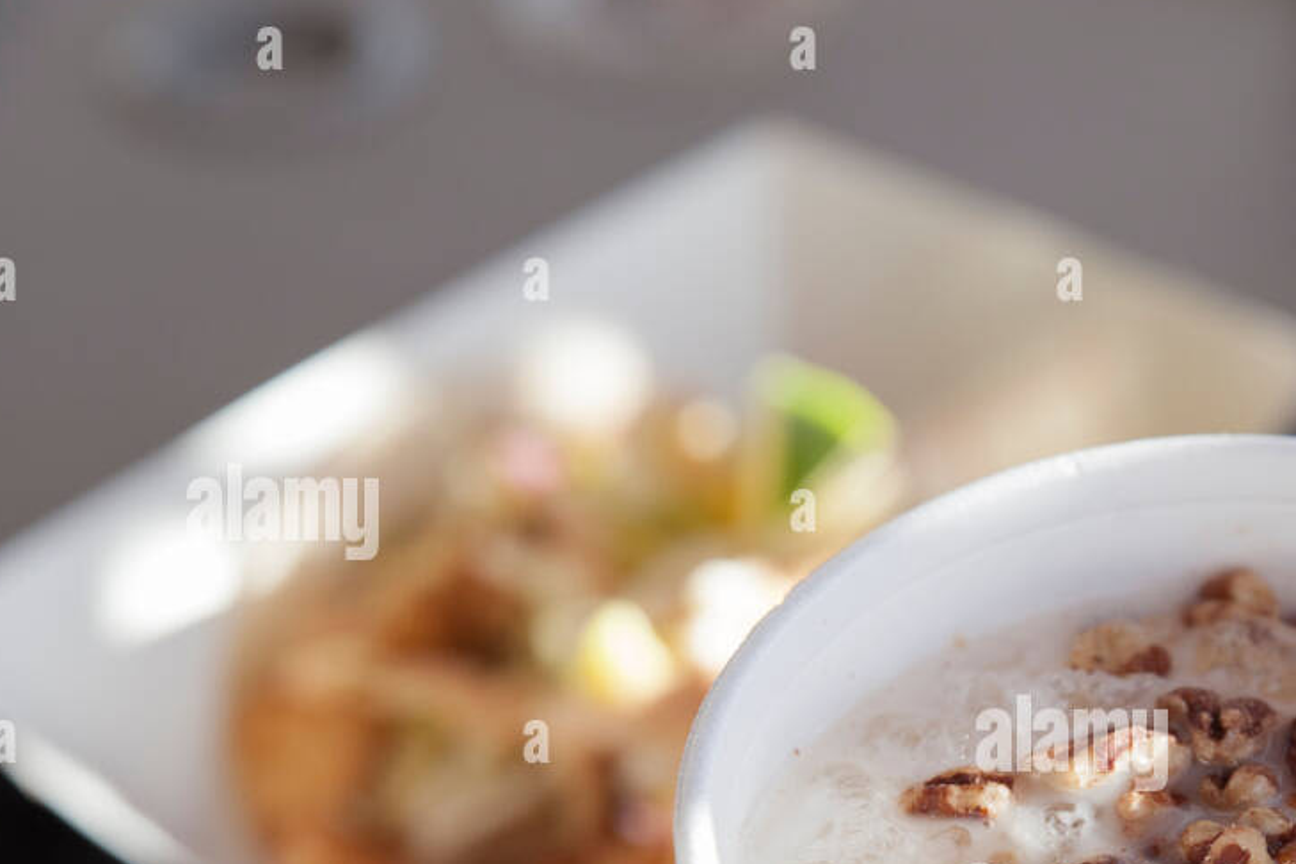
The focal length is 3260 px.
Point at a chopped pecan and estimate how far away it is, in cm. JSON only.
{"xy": [1115, 752], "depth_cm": 29.8}
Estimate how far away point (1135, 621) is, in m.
0.310
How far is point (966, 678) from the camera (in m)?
0.306
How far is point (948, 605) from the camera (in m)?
0.303
